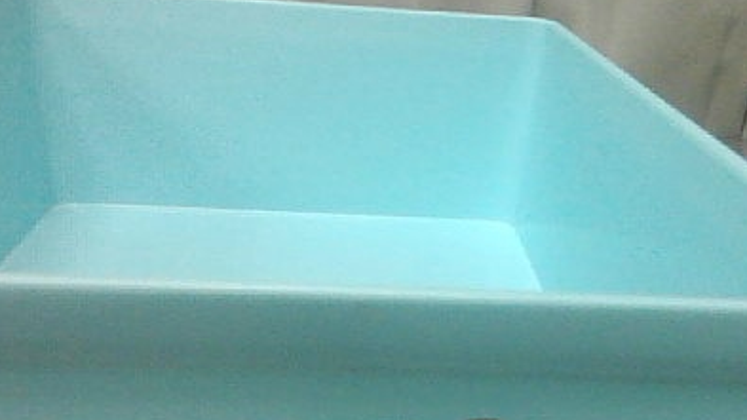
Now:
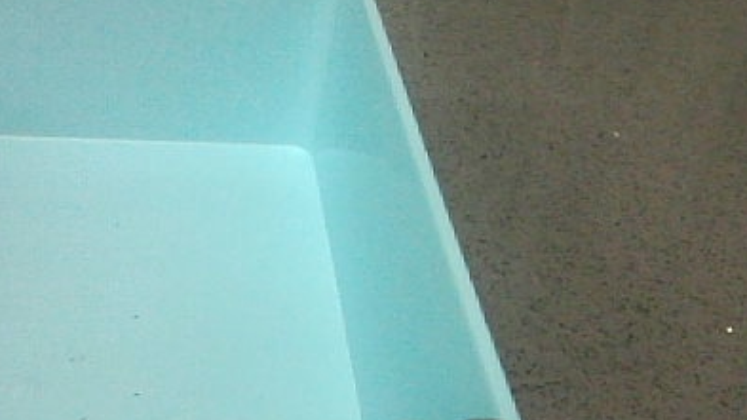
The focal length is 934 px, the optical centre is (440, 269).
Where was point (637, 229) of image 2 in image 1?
out of view
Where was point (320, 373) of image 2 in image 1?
hidden
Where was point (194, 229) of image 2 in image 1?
[408, 276]
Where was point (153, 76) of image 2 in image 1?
[370, 155]
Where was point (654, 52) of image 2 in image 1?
out of view
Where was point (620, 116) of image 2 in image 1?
out of view
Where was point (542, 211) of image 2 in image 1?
out of view
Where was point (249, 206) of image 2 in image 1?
[457, 263]
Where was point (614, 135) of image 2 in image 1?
out of view
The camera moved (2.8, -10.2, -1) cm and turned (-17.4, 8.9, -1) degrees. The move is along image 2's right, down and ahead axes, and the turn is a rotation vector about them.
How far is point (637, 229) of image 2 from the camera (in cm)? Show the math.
In image 1: out of view, so can't triangulate
Depth ≈ 46.2 cm
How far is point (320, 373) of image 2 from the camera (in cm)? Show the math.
In image 1: hidden, so can't triangulate
Depth ≈ 34.4 cm
